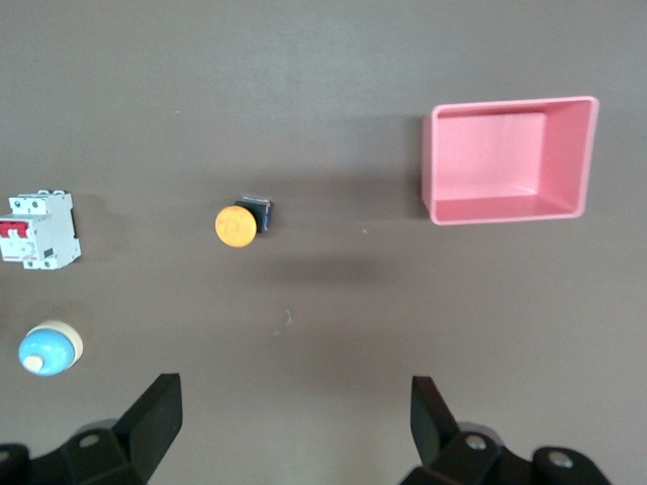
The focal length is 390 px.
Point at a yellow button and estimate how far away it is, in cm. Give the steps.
Pixel: (235, 221)
Endpoints: (215, 226), (256, 226)
Size in the image = 256 - 215 = 41 px
Real size ≈ 3.8 cm
Depth = focal length × real size / size in the image = 390 × 3.8 / 41 = 36.1 cm
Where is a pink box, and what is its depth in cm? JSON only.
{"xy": [503, 161], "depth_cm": 42.0}
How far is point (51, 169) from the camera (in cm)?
42.3
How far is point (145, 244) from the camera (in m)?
0.45
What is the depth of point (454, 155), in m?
0.42
